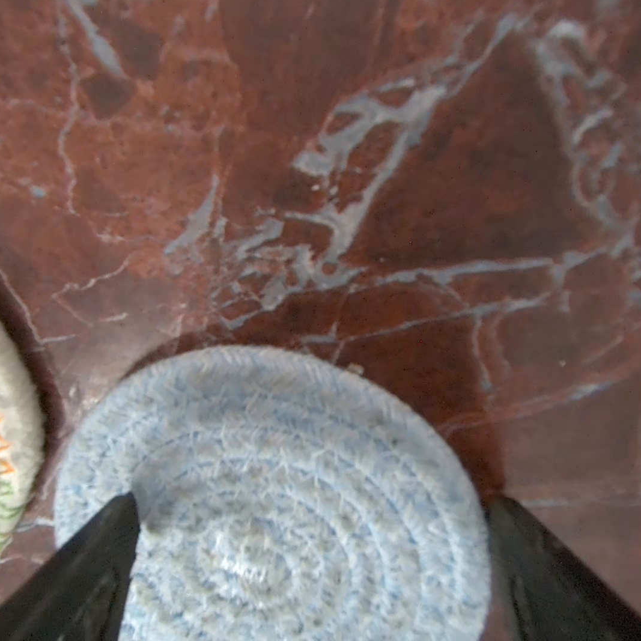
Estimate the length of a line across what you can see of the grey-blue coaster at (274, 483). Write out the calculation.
Real size ≈ 10.1 cm
Edges: (56, 493), (476, 493)
Size in the image = 476 - 56 = 420 px
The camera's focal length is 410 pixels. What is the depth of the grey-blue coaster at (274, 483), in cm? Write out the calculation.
Distance from the camera = focal length * real size / size in the image = 410 * 10.1 / 420 = 9.9 cm
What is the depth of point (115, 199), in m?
0.087
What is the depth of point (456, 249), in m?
0.081
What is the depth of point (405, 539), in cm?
9.2
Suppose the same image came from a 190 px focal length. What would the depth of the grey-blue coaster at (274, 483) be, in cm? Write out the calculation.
Distance from the camera = focal length * real size / size in the image = 190 * 10.1 / 420 = 4.6 cm
